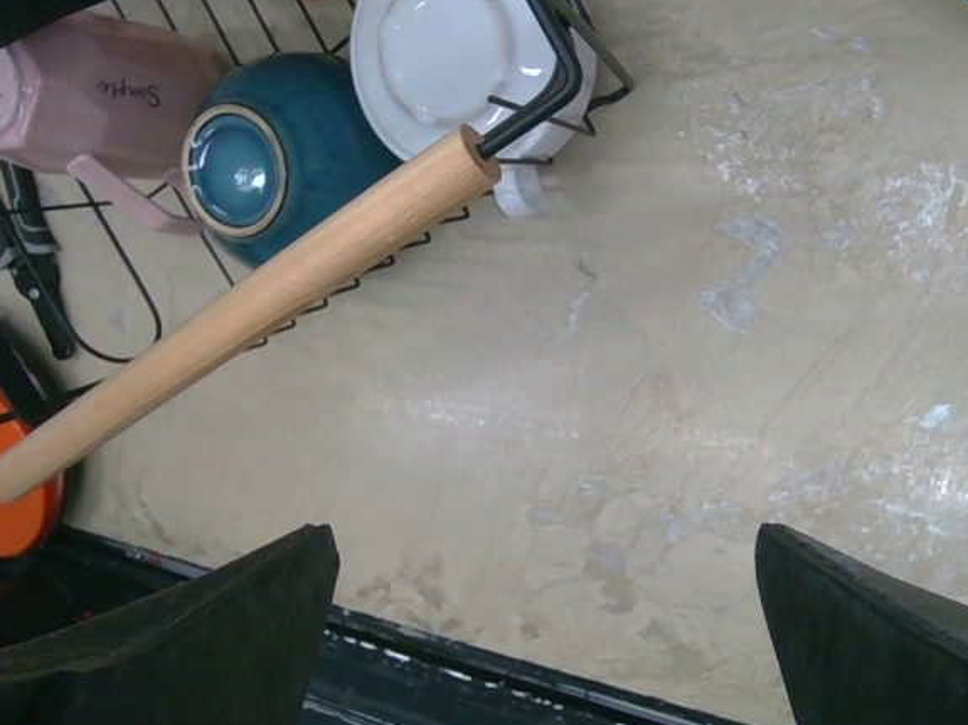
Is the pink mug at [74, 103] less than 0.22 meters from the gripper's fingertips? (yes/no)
No.

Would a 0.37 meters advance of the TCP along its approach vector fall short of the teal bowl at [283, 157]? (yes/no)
No.

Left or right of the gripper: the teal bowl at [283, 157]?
Left.

